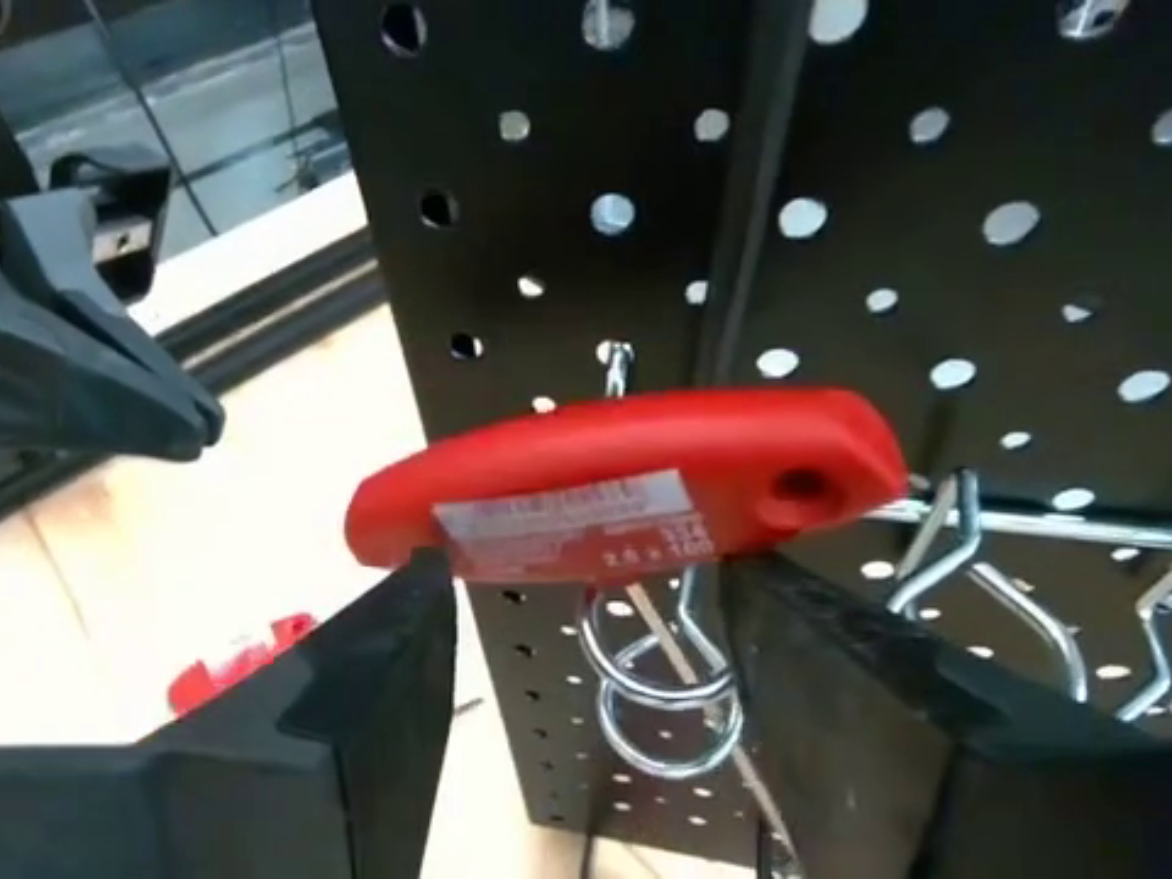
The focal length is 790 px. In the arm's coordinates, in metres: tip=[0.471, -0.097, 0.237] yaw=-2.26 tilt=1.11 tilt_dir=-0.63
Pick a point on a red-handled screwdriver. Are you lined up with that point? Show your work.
Red-handled screwdriver: pixel (631, 499)
Where the gripper would land, going straight down: (599, 575)
Offset right in the image: about 0.005 m
Offset up in the image: about -0.003 m
Image right, in the arm's axes = (cos(yaw), sin(yaw)) = (cos(-2.26), sin(-2.26)) = (-0.636, -0.772)
Image up, in the arm's axes = (-sin(yaw), cos(yaw)) = (0.772, -0.636)
Move = offset right * image right + offset up * image up = 0.005 * (-0.636, -0.772) + (-0.003) * (0.772, -0.636) = (-0.005, -0.002) m
Goal = tip + move = (0.471, -0.097) + (-0.005, -0.002) = (0.466, -0.099) m
Length of the move = sqrt((-0.005)^2 + (-0.002)^2) = 0.005 m
Lined up (within 0.02 m)? 0.005 < 0.02, so yes
